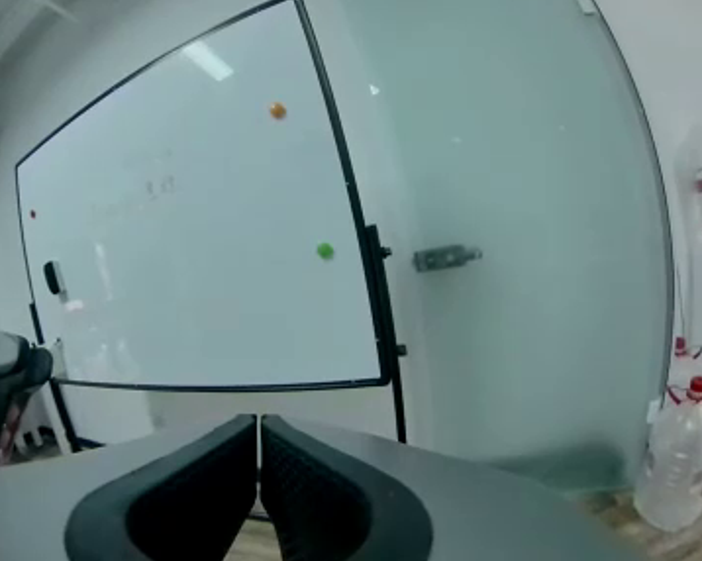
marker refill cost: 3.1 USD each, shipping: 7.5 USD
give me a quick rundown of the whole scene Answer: A tilted, wide-angle indoor view shows a dark-framed board with a few small coloured dots and a dark eraser-like item on it. To its right is a frosted glass panel, with clear plastic bottles at the far right edge. Dark gripper fingers are at the bottom of the frame.
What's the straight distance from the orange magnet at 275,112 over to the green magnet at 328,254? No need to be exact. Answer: 33 centimetres
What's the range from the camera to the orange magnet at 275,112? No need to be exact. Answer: 57 centimetres
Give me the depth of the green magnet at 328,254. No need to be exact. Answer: 61 centimetres
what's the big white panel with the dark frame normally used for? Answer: Writing and drawing with markers
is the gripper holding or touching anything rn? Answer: Nothing, the fingers are closed and empty
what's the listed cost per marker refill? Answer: Each marker refill costs 3.1 USD.
